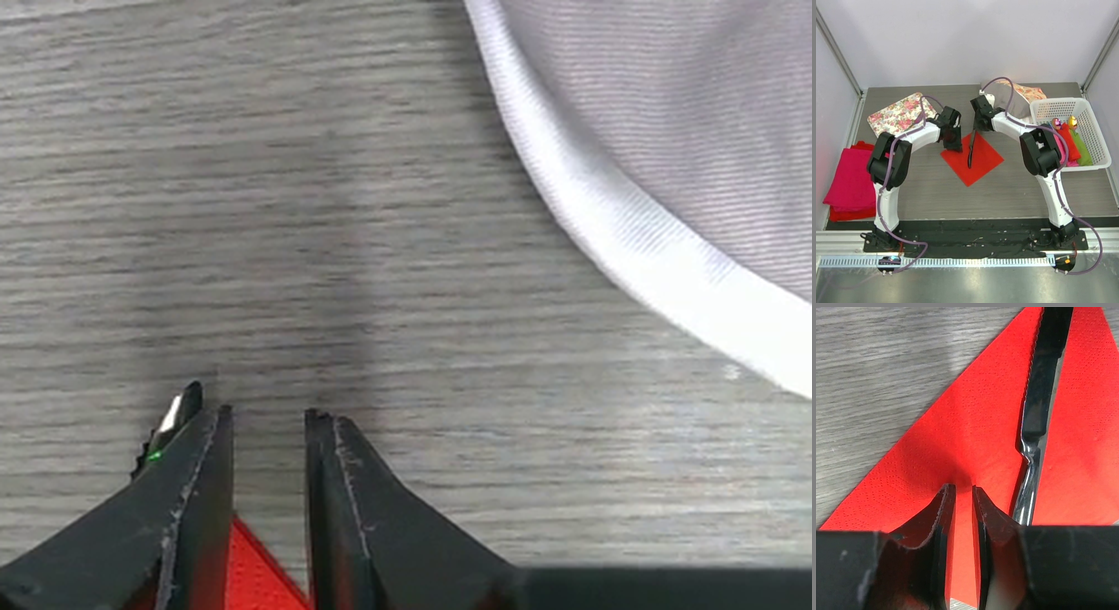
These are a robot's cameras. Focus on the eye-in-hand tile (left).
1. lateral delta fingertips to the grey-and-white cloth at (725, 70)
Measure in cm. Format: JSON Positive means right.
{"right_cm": 5.6}
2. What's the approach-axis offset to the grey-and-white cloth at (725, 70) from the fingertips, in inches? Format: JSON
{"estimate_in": 0.4}
